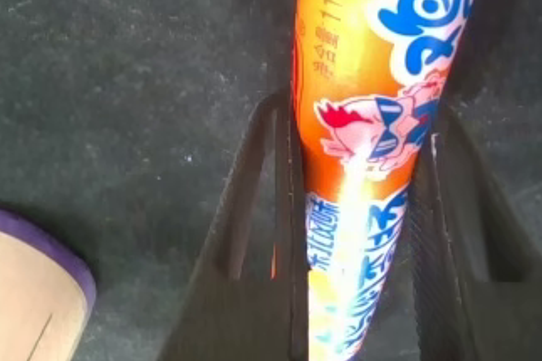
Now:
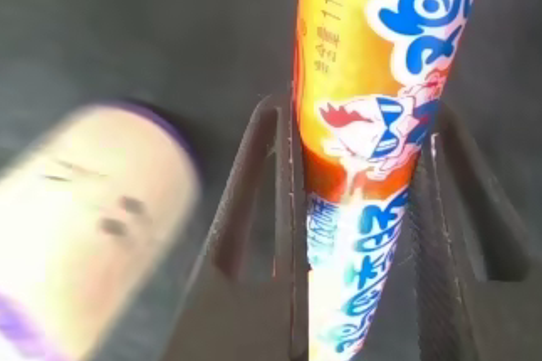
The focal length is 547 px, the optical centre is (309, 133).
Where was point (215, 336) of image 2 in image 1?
on the gripper
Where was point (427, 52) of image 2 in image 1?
on the gripper
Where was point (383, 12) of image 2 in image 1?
moved
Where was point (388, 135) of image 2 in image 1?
moved
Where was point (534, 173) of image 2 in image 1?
out of view
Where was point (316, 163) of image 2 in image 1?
moved
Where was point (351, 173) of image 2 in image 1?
moved
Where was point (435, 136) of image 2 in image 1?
on the gripper
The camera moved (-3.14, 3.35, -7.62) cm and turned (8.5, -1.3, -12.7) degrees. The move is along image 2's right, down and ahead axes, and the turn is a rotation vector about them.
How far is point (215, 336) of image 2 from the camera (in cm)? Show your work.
Match in image 1: it moves with the camera, so can't triangulate
Depth ~ 7.7 cm
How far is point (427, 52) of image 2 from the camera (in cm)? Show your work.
Match in image 1: it moves with the camera, so can't triangulate
Depth ~ 9.1 cm
